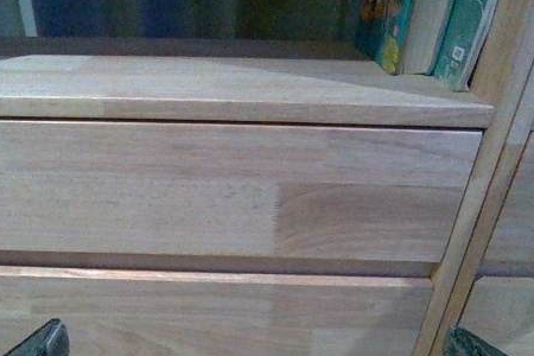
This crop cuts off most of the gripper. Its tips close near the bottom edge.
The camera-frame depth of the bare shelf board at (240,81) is 44 centimeters.
